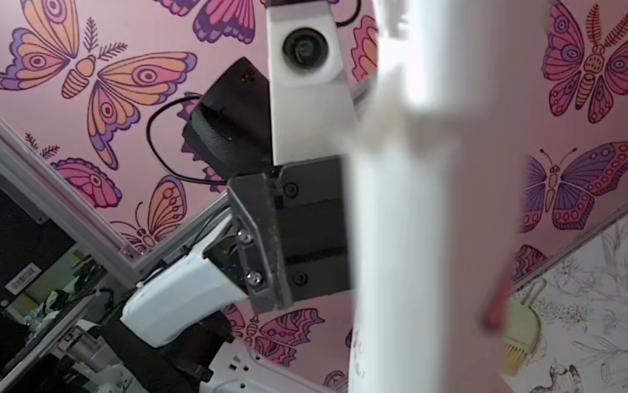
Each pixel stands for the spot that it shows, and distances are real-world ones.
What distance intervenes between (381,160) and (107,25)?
2.535 ft

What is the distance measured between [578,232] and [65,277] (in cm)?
89.3

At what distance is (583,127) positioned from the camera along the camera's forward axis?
0.75 meters

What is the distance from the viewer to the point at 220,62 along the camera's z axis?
2.433 feet

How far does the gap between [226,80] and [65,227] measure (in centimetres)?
57.8

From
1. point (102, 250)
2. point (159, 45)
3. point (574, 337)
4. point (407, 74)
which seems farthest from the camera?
point (102, 250)

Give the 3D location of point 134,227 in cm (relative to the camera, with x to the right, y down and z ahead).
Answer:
(-26.7, 4.5, 83.0)

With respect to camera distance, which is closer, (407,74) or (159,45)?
(407,74)

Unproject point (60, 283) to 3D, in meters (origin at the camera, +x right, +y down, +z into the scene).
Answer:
(-0.418, 0.139, 0.938)

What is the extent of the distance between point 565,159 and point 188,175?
601 mm

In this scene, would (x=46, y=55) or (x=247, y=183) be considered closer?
(x=247, y=183)

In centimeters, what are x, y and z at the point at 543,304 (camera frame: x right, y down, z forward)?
(35.2, 15.3, 70.8)

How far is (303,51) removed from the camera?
24.6 centimetres

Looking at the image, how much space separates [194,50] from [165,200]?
218 millimetres

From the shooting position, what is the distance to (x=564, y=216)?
798 mm

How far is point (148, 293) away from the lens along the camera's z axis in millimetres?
483

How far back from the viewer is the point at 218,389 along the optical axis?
1.813ft

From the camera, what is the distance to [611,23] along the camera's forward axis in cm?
69.1

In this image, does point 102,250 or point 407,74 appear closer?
point 407,74

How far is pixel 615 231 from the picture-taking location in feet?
2.30

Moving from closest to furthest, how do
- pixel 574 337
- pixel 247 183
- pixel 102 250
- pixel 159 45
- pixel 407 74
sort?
pixel 407 74 < pixel 247 183 < pixel 574 337 < pixel 159 45 < pixel 102 250

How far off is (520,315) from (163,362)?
0.50 metres

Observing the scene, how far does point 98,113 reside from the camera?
771 mm
